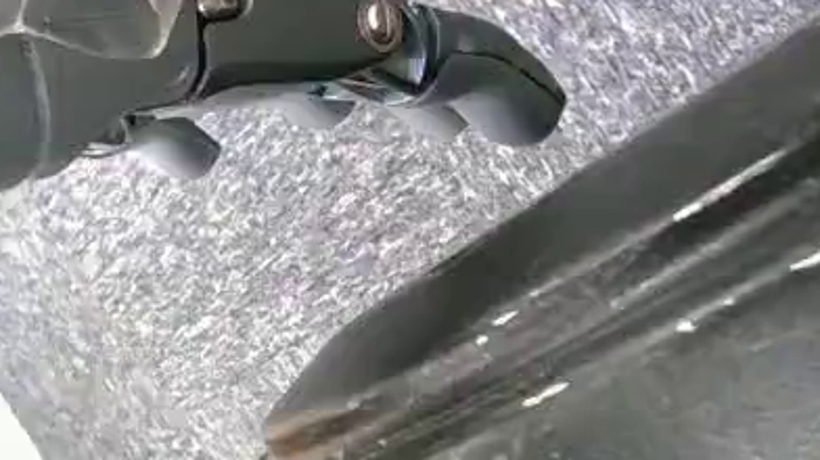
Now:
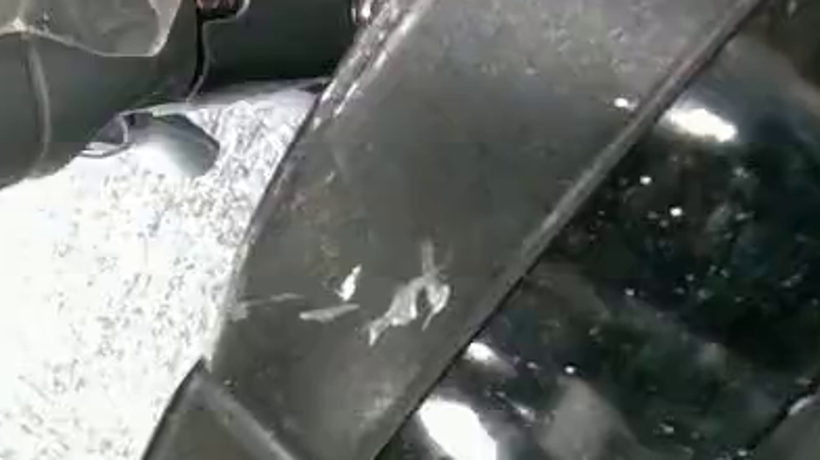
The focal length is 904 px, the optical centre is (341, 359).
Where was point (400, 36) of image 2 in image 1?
[624, 364]
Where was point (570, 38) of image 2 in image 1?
[812, 442]
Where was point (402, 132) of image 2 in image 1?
[595, 454]
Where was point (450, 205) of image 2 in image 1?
out of view
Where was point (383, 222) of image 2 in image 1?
out of view
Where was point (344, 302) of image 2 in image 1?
out of view
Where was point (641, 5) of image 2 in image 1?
out of view
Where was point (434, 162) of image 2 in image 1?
out of view
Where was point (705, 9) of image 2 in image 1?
out of view
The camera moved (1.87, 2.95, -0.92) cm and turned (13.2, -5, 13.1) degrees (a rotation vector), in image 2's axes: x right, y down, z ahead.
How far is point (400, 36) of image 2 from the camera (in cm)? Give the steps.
In image 1: (624, 364)
Lens distortion: small
Without the rotation = (624, 364) rotated by (-13.2, 5, -13.1) degrees = (738, 500)
Parallax in y = 500 - 36 = 464 px
Pixels from centre = 500 - 359 = 141 px
Depth = (focal length × move down - pixels from centre × move ahead) / parallax = (904 × 2.95 - 141 × (-0.92)) / 464 = (2666.8 - (-129.72)) / 464 = 2796.52 / 464 = 6.0 cm
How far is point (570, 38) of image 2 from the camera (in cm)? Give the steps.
In image 1: (812, 442)
Lens distortion: small
Without the rotation = (812, 442) rotated by (-13.2, 5, -13.1) degrees = (969, 538)
Parallax in y = 538 - 38 = 500 px
Pixels from centre = 538 - 359 = 179 px
Depth = (focal length × move down - pixels from centre × move ahead) / parallax = (904 × 2.95 - 179 × (-0.92)) / 500 = (2666.8 - (-164.68)) / 500 = 2831.48 / 500 = 5.7 cm
